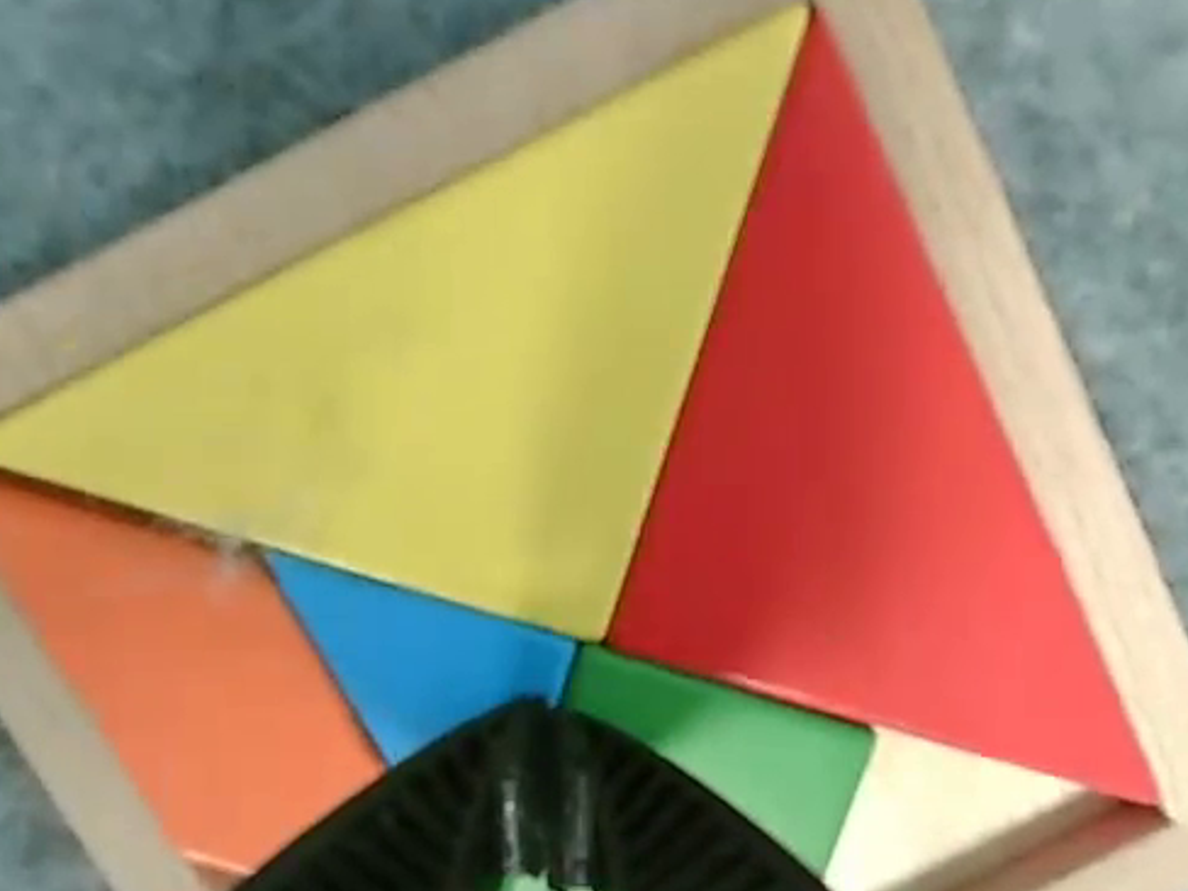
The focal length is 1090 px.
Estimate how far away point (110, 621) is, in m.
0.117
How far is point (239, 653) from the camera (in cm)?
11.8
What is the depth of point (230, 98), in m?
0.116
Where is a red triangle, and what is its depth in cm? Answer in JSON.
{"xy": [848, 558], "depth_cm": 11.9}
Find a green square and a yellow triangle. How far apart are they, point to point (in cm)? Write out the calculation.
Green square: at (789, 765), depth: about 12.2 cm
Yellow triangle: at (436, 407), depth: about 11.3 cm
Gap across the image: about 5.4 cm
Depth gap = 12.2 - 11.3 = 0.9 cm
Total distance = sqrt(gap across the image^2 + depth gap^2) = sqrt(5.4^2 + 0.9^2) = 5.5 cm
